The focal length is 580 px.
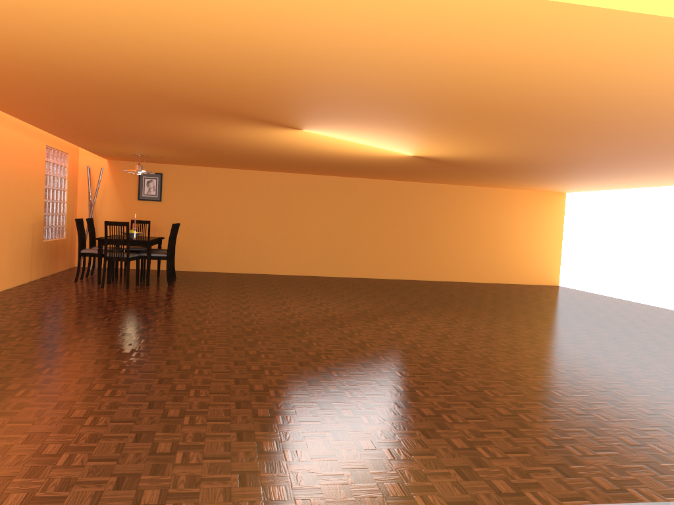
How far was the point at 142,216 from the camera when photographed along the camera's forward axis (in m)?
9.37

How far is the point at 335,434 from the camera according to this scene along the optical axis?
260 cm

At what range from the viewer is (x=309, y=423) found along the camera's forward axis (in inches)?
108

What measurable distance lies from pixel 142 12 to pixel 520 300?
270 inches

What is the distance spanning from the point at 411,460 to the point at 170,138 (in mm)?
4702

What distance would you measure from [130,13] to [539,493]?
239cm

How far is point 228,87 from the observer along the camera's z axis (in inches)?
138

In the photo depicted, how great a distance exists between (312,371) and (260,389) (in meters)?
0.53

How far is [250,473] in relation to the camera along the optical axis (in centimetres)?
216

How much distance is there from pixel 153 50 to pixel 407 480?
2231 mm

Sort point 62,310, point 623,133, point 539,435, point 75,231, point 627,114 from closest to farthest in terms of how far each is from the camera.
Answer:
point 539,435 → point 627,114 → point 623,133 → point 62,310 → point 75,231

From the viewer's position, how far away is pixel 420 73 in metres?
2.93

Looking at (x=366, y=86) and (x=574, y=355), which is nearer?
(x=366, y=86)

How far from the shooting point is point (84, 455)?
223 centimetres

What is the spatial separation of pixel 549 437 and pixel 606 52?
5.66 ft

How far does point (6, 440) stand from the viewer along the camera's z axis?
2333 mm

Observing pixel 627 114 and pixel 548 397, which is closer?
pixel 548 397

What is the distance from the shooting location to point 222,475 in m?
2.13

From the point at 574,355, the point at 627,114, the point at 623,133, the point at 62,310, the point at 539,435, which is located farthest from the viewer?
the point at 62,310

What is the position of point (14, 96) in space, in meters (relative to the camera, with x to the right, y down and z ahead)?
(-2.32, -1.12, 4.20)

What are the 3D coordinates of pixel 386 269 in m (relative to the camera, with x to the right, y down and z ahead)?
(0.85, 0.30, 10.16)

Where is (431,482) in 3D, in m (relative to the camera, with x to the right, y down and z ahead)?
(0.35, 0.86, 2.17)

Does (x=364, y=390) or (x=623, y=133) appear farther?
(x=623, y=133)
